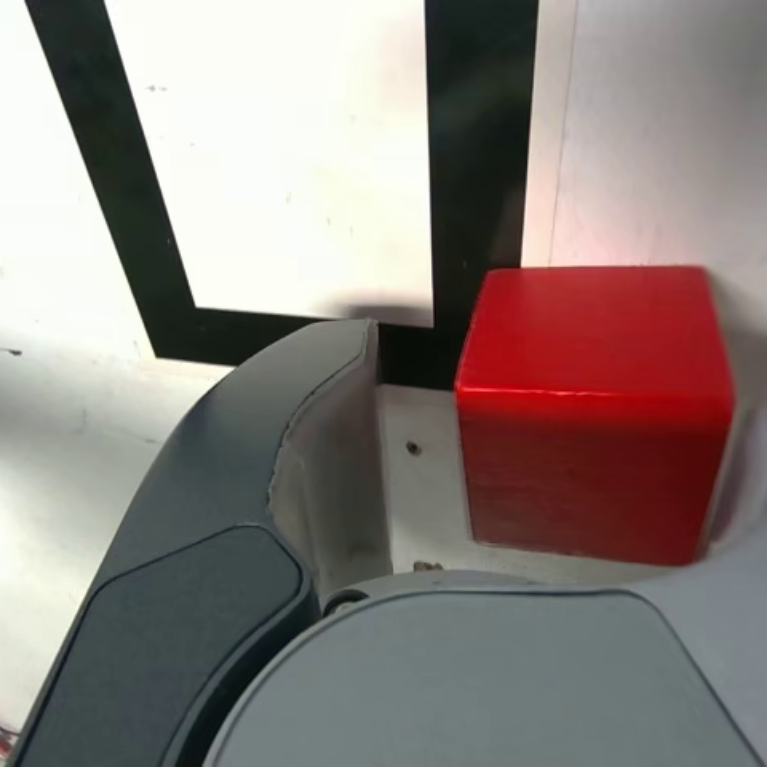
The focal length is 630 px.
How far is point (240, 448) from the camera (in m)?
0.09
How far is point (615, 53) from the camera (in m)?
0.10
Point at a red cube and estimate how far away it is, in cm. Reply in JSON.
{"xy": [595, 413], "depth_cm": 9.3}
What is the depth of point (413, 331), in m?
0.14
